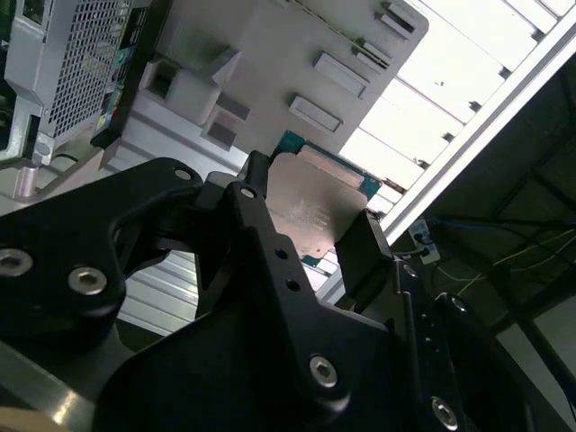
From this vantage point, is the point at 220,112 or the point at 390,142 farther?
the point at 390,142

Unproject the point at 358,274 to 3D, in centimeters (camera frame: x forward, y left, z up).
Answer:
(13.4, -2.7, -2.3)

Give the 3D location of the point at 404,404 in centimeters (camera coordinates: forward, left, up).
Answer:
(6.9, -2.3, -3.7)

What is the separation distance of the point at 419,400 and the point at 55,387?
6.1 cm

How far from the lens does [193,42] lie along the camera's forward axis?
344mm

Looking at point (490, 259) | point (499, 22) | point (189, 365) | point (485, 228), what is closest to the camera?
point (189, 365)

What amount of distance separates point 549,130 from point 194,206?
1442 mm

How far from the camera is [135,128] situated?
0.40 metres

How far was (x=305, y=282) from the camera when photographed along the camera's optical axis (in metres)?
0.08

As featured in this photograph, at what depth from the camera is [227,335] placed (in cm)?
6.9

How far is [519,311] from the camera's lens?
1.29 metres

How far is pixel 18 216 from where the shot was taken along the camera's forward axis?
0.214 ft

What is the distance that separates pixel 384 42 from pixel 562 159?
4.106ft

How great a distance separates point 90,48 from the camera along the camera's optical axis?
25.4 centimetres

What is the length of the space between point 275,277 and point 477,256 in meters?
1.62

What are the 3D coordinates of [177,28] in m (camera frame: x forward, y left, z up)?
(0.338, 0.104, 0.178)

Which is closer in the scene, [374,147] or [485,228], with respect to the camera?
[374,147]

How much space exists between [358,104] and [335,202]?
0.838ft

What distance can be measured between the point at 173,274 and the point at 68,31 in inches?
14.27

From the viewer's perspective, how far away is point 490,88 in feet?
1.21

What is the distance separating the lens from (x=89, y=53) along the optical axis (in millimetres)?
258

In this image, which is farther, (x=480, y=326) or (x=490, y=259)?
(x=490, y=259)

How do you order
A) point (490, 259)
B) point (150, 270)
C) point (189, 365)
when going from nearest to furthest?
point (189, 365), point (150, 270), point (490, 259)
